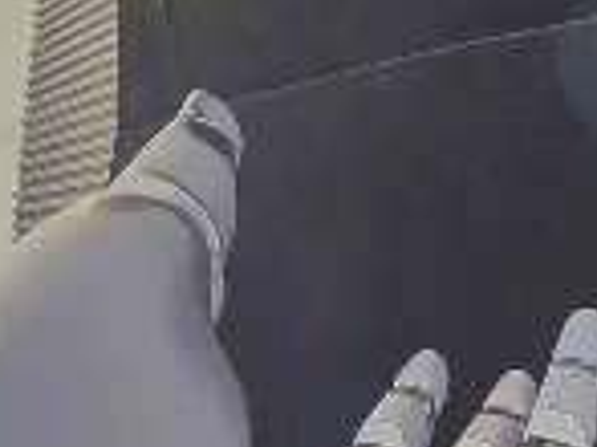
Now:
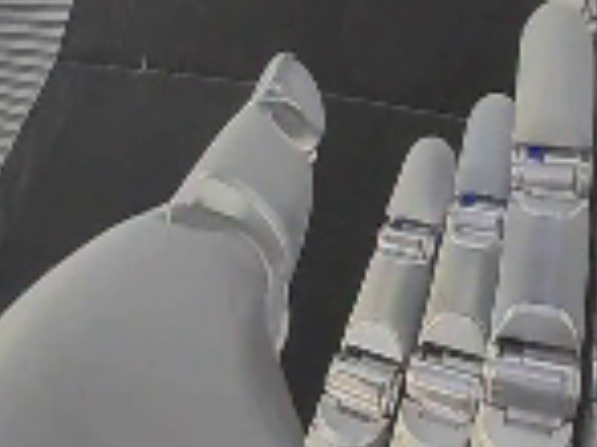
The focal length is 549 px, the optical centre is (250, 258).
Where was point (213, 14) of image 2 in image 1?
[263, 24]
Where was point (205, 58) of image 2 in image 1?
[268, 73]
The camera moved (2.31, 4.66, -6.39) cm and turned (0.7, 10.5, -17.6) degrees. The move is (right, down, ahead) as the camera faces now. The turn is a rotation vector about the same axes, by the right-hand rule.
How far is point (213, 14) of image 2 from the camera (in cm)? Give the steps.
In image 1: (263, 24)
Lens distortion: too large to triangulate
Depth by eye ≈ 99.9 cm
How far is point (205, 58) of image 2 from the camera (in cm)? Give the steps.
In image 1: (268, 73)
Lens distortion: too large to triangulate
Depth by eye ≈ 99.3 cm
